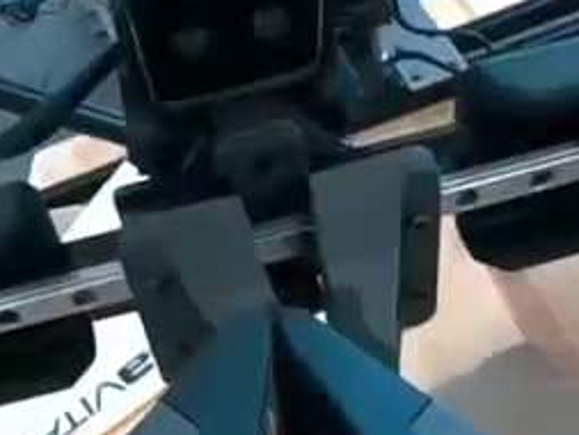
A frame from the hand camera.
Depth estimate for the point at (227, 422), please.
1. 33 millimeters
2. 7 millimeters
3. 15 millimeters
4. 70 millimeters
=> 4. 70 millimeters
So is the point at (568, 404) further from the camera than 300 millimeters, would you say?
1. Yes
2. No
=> 1. Yes
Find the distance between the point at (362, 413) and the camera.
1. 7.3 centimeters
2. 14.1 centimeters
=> 1. 7.3 centimeters
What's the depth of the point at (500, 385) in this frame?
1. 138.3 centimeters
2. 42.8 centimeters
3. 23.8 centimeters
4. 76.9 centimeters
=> 2. 42.8 centimeters
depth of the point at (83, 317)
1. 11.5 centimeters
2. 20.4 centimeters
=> 2. 20.4 centimeters
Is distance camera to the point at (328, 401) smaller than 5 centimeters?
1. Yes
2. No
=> 2. No
